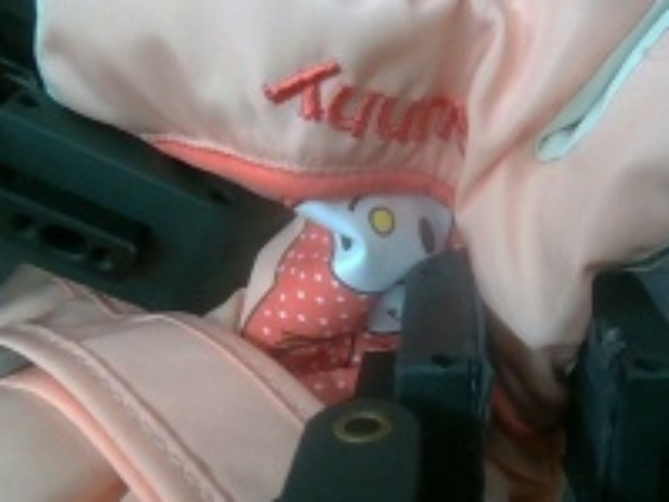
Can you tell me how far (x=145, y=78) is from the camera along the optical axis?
0.339ft

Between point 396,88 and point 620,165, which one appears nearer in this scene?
point 620,165

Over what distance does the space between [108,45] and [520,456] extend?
77mm

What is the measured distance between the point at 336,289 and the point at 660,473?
53 mm

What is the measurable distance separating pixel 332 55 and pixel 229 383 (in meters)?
0.048

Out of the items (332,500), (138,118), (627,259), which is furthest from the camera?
(138,118)

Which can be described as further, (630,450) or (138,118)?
(138,118)

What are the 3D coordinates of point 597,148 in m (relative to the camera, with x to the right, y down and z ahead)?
(0.030, -0.012, 0.080)

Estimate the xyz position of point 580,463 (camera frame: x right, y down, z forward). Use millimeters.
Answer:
(29, 25, 82)

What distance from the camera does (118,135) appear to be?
10.6cm

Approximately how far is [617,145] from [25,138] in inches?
2.93

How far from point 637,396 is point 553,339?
0.058 ft

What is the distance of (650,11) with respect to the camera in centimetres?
7.6

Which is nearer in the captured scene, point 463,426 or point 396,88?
point 463,426

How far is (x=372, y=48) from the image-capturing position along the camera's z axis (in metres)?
0.095

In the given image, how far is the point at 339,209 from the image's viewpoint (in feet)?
0.349

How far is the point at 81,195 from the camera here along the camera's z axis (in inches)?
4.05

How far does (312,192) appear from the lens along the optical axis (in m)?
0.105

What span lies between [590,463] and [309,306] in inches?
1.88

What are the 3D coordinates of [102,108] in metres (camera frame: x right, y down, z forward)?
(-0.031, -0.019, 0.106)

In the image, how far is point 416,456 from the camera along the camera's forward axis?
0.065 meters

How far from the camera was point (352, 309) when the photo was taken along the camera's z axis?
4.24 inches

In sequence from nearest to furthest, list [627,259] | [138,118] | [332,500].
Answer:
1. [332,500]
2. [627,259]
3. [138,118]
